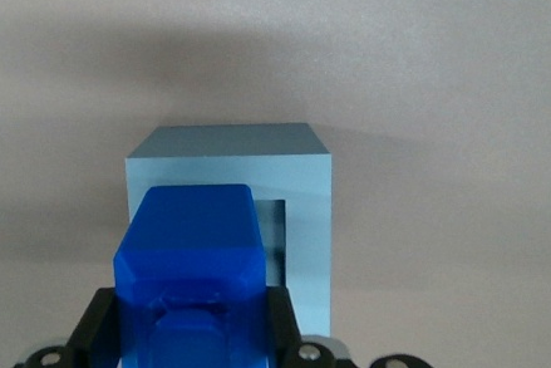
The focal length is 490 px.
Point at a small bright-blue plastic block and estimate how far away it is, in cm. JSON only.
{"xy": [191, 254], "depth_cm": 14.1}
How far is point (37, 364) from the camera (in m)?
0.102
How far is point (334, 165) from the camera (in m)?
0.288
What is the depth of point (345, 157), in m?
0.287
